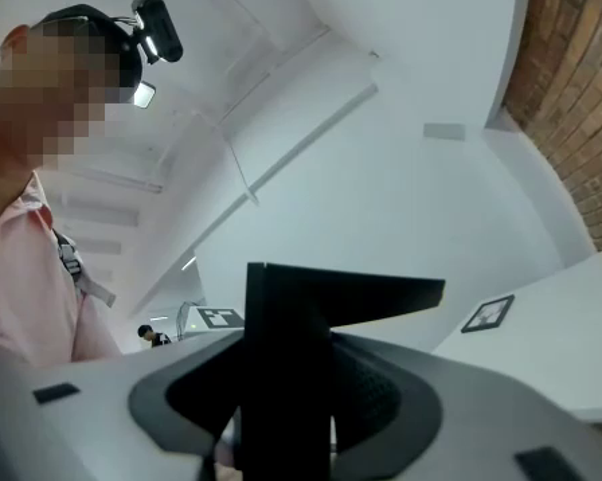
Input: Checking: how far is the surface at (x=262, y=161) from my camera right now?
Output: 5.1 feet
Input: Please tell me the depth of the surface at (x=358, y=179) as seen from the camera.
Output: 4.0 feet
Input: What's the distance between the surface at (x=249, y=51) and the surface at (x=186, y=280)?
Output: 9.9 feet
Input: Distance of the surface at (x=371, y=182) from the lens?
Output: 3.9 feet
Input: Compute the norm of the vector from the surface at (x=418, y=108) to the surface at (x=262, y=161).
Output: 3.8 feet
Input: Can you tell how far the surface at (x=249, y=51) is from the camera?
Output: 4.8 feet
